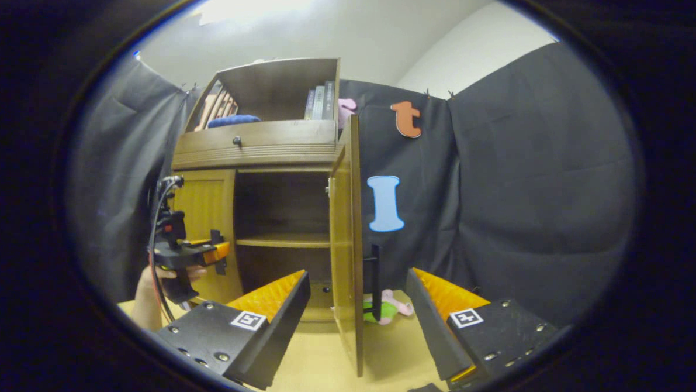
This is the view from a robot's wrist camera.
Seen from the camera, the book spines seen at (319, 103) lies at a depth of sixty-seven centimetres.
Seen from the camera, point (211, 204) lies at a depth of forty-five centimetres.
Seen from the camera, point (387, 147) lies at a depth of one hundred one centimetres.
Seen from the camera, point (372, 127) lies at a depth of one hundred two centimetres.
